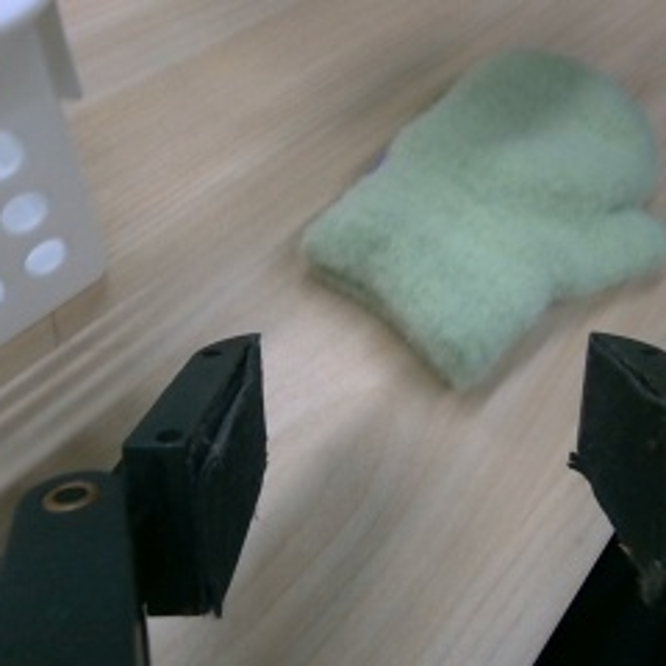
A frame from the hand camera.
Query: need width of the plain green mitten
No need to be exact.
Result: 72mm.
